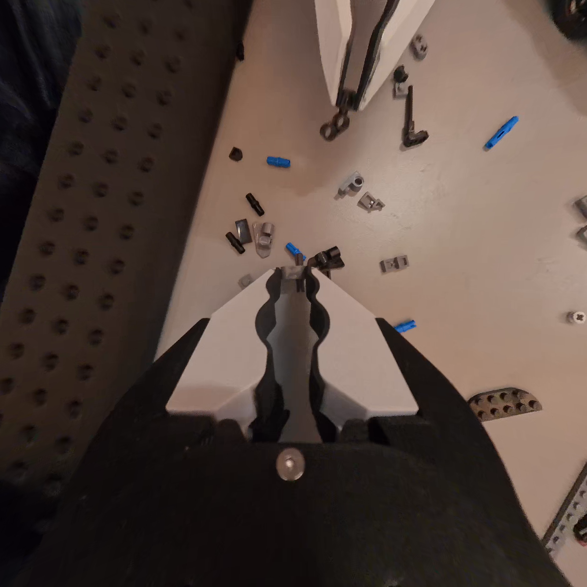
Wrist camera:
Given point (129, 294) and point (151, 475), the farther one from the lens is point (129, 294).
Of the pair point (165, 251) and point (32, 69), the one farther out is point (32, 69).
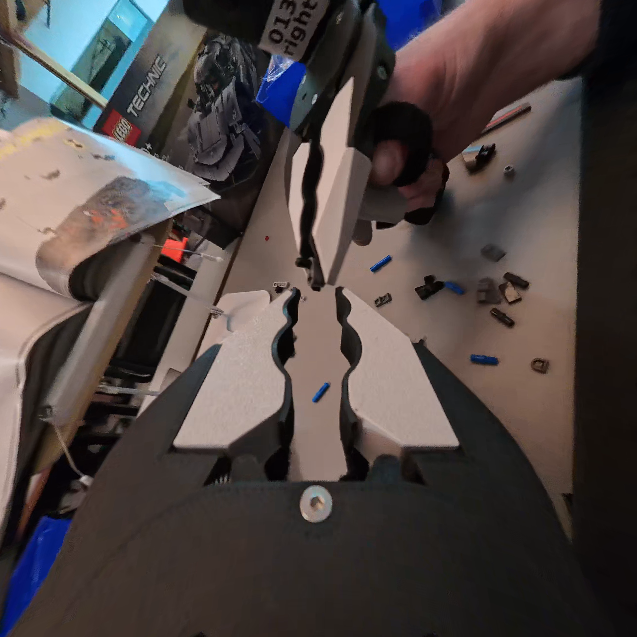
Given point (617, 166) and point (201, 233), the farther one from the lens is point (201, 233).
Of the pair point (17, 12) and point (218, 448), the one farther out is point (17, 12).
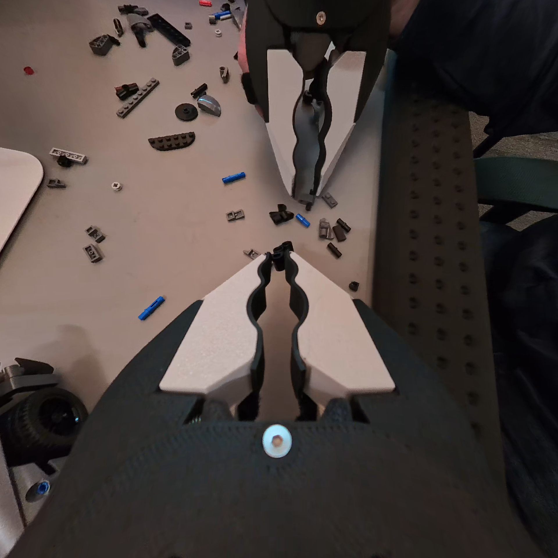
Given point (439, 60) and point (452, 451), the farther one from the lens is point (439, 60).
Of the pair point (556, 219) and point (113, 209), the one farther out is point (556, 219).
